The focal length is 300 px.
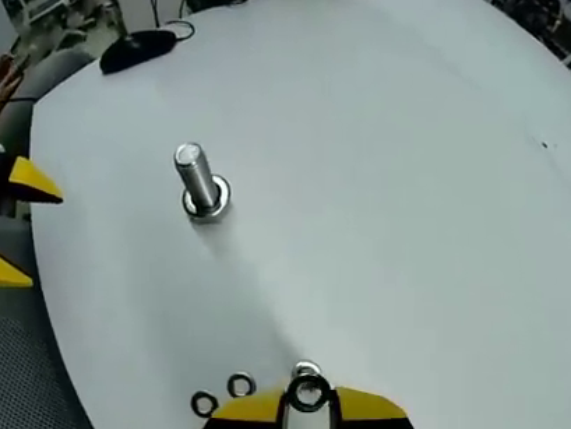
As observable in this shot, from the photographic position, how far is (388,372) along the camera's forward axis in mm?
171

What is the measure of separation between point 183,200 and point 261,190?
0.203 feet

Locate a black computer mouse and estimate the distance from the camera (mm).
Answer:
(144,49), 323 mm

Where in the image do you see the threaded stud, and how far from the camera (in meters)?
[198, 180], 0.181 meters

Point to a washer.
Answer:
(309, 391)

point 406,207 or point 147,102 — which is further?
point 147,102

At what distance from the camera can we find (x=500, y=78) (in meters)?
0.35

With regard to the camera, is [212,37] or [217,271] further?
[212,37]

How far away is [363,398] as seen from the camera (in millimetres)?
87

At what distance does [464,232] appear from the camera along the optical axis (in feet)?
0.73

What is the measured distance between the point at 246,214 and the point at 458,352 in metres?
0.20

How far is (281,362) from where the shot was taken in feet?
0.58

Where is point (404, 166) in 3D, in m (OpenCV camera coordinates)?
(0.106, -0.045, 0.249)

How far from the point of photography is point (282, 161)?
0.25m

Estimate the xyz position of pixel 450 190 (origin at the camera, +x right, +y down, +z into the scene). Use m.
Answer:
(0.149, -0.026, 0.240)

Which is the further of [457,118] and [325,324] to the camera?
[457,118]

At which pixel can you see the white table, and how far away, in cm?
(461, 206), 23.3 cm

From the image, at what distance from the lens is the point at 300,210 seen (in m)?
0.23

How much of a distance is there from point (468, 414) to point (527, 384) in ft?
0.24

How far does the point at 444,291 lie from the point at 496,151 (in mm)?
192

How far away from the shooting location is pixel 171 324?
0.19 metres
